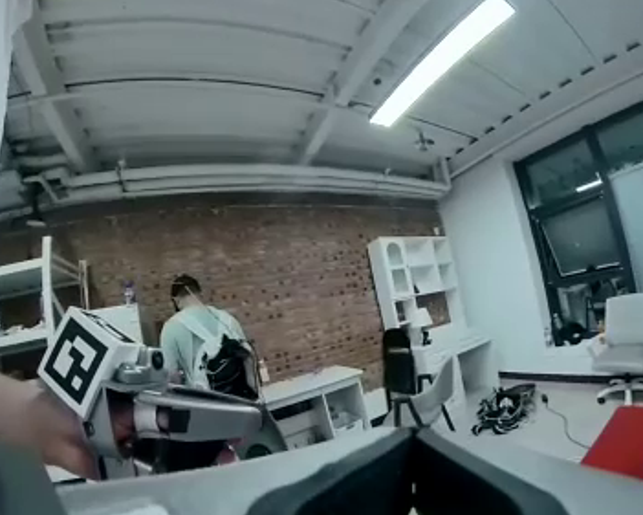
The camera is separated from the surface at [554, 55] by 148.4cm.
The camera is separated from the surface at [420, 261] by 290.1cm.
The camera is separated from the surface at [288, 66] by 184.3cm.
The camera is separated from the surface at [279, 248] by 272.9cm.
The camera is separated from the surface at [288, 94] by 199.6cm.
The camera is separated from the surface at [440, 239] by 304.5cm.
